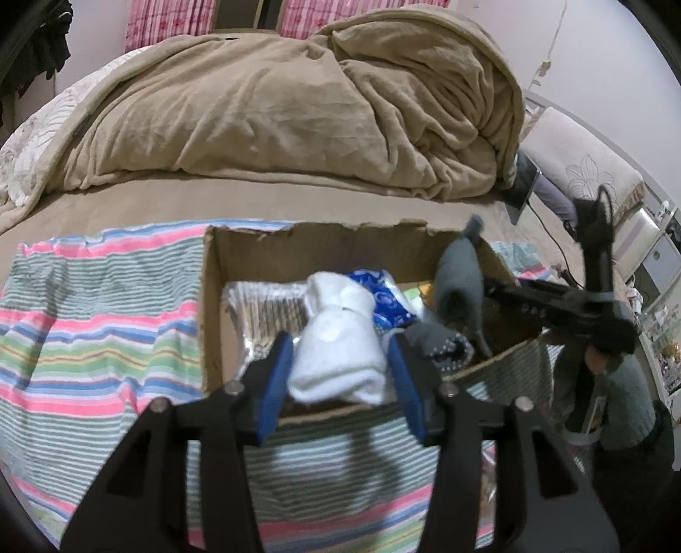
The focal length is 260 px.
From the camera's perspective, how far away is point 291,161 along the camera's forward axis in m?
0.364

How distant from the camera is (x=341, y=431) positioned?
0.502ft

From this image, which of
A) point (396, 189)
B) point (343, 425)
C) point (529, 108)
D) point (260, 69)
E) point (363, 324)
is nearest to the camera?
point (363, 324)

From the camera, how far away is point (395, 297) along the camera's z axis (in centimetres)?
21.1

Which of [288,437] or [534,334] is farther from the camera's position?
[534,334]

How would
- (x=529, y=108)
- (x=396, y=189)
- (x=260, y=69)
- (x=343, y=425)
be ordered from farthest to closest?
1. (x=529, y=108)
2. (x=396, y=189)
3. (x=260, y=69)
4. (x=343, y=425)

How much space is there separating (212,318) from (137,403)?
7.8 cm

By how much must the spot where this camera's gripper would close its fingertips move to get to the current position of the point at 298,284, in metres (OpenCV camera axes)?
(-0.028, -0.028, 0.050)

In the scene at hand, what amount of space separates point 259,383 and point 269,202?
29.9 cm

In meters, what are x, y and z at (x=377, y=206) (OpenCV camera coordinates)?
(0.062, -0.109, 0.405)

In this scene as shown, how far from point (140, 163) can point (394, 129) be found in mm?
411

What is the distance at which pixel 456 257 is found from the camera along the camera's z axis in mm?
192

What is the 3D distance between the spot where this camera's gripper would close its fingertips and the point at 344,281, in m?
0.040

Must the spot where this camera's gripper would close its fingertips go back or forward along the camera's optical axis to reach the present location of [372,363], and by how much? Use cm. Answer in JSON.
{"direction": "back", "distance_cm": 2.3}

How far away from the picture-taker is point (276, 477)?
12.6 cm

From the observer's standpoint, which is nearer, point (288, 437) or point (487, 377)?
point (288, 437)

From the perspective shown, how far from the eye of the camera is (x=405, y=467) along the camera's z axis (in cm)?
14.6

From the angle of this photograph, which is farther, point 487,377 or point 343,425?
point 487,377

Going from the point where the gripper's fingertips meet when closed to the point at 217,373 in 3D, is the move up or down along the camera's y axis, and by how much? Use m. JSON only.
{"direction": "down", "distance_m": 0.023}

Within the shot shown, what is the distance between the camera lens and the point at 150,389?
0.121 meters

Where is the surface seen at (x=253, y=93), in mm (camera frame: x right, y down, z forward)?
(-123, -263, 297)

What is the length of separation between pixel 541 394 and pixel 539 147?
4.522 ft

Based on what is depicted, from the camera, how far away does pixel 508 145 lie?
1.527 feet

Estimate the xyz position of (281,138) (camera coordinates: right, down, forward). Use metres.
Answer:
(-0.083, -0.198, 0.335)

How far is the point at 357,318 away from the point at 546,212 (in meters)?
1.062

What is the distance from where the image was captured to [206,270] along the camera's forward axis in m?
0.139

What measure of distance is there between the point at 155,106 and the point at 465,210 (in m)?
0.610
